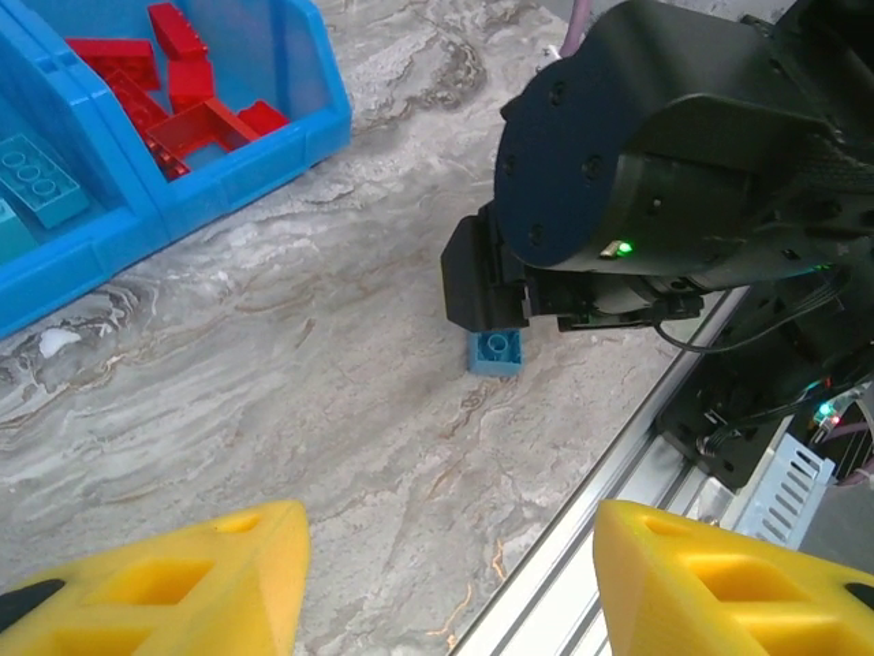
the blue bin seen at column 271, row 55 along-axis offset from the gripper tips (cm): 37
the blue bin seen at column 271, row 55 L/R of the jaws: left
